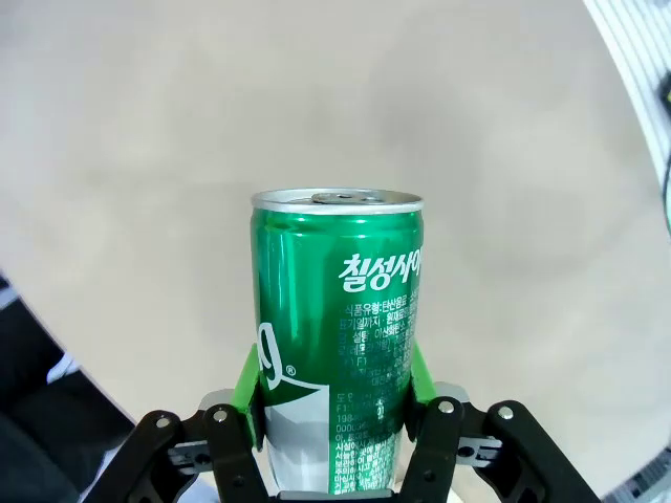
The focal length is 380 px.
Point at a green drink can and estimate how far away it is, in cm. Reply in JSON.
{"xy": [337, 252], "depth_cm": 9.3}
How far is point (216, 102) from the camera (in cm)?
24.6
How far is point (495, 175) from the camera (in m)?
0.27
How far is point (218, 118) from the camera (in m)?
0.25
